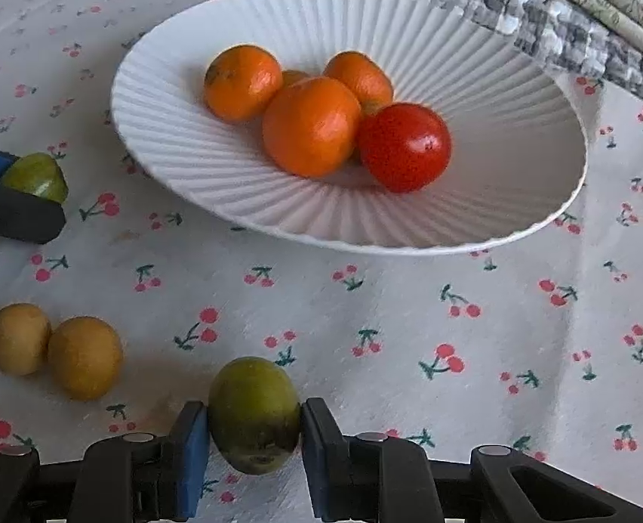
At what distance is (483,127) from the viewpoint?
0.261 meters

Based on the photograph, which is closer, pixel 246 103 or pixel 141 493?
pixel 141 493

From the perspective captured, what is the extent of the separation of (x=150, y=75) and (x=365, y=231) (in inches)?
5.04

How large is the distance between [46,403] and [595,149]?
294 millimetres

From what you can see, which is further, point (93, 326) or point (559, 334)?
point (559, 334)

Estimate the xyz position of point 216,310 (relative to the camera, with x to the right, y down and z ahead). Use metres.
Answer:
(-0.038, 0.018, 0.202)

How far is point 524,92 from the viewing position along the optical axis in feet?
0.870

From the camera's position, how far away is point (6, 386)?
0.554ft

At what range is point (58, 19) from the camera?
34.7cm

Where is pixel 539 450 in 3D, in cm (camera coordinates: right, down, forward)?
(7.6, 6.3, 17.6)

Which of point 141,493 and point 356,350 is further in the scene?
point 356,350

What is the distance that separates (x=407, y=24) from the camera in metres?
0.301

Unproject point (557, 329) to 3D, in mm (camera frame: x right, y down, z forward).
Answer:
(95, 26, 211)

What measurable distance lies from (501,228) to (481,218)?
1.6 centimetres

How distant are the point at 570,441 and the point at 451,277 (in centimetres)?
8.0

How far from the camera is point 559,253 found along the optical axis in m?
0.238

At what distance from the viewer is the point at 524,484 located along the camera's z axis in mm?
83

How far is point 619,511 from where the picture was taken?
0.067m

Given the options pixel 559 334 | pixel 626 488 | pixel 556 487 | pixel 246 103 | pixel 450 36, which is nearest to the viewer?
pixel 556 487

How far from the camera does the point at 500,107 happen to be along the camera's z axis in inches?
10.46

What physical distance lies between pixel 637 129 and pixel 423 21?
140mm

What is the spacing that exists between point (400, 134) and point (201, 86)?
0.336 feet

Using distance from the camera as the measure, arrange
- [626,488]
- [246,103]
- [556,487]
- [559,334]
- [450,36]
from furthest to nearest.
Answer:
[450,36] > [246,103] > [559,334] > [626,488] > [556,487]
